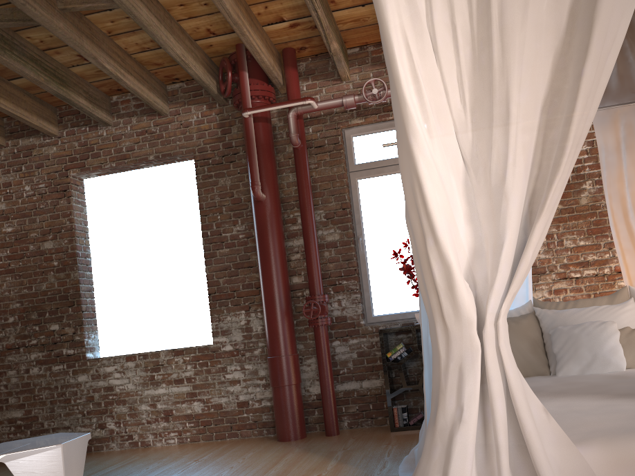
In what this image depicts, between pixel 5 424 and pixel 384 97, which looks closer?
pixel 384 97

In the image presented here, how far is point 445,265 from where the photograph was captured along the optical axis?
174cm

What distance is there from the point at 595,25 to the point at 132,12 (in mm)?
3408

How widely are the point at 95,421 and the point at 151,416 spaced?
22.6 inches

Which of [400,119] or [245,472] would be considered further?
[245,472]

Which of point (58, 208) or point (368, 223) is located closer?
point (368, 223)

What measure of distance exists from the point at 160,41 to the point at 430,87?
336 centimetres

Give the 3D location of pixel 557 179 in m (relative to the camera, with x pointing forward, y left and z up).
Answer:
(1.70, -0.68, 0.16)

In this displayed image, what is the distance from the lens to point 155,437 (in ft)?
18.5

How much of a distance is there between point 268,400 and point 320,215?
173 cm

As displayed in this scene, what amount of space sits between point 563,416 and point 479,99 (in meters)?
1.21

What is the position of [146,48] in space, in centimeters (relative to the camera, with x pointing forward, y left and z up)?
(530, 143, 157)

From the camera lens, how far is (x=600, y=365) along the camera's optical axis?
10.5 feet

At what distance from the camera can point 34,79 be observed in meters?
5.07

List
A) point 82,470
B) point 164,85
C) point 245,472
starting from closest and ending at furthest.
point 82,470
point 245,472
point 164,85

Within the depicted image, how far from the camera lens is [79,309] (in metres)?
5.96

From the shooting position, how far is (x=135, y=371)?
227 inches

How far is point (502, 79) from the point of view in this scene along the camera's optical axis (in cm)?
177

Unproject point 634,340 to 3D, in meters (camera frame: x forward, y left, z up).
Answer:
(3.27, -1.76, -0.56)

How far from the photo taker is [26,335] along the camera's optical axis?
19.9ft

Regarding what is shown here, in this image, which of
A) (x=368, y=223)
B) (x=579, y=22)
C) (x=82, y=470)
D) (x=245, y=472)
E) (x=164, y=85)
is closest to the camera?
(x=579, y=22)

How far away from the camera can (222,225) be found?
18.8 ft

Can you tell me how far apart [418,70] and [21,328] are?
216 inches
